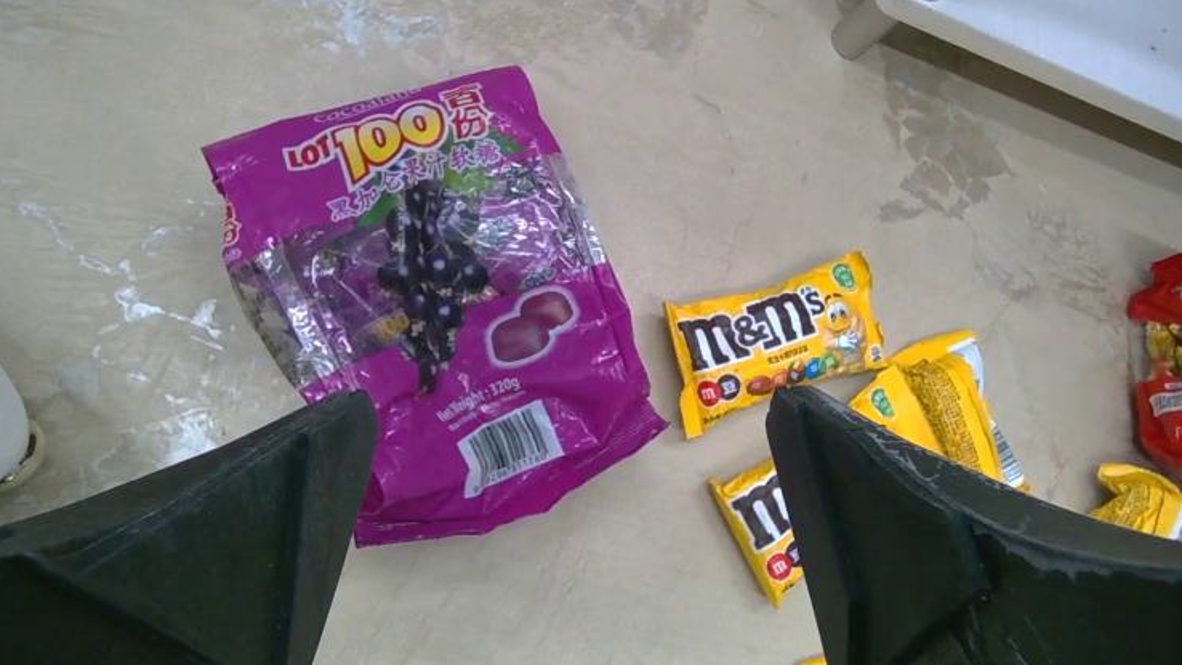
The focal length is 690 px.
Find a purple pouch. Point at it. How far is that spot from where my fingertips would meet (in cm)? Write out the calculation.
Where the fingertips would meet: pixel (574, 403), depth ≈ 14.8 cm
Purple pouch: pixel (428, 287), depth ≈ 25.3 cm
Ahead = object depth - fingertip depth = 25.3 - 14.8 = 10.5 cm
Right of the fingertips ≈ -5.9 cm
Down from the fingertips ≈ -2.5 cm
Straight-line distance = √(ahead² + right² + down²) = √(10.5² + (-5.9)² + (-2.5)²) = 12.3 cm
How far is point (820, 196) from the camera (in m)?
0.393
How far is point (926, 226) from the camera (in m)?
0.413
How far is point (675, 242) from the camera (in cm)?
35.6
